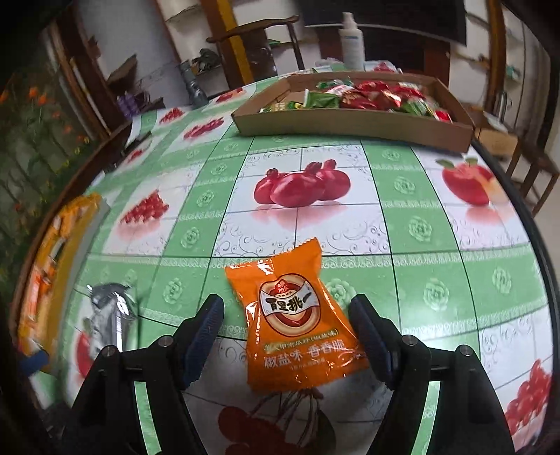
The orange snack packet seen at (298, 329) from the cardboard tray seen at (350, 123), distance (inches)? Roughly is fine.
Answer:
approx 8 in
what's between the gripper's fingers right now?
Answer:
there's an orange snack packet with a round logo between the black fingers.
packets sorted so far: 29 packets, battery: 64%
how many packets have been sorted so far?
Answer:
29 packets
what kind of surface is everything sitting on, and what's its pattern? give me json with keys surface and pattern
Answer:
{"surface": "table with a patterned cover", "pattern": "green and white checks with red fruit"}
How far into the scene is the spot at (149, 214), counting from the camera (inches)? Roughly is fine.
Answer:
9 in.
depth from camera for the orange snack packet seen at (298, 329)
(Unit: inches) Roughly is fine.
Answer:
Somewhere near 4 in.
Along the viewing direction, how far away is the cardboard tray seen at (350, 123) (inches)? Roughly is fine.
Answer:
Around 8 in.
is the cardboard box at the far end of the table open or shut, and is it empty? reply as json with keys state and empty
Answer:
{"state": "open", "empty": false}
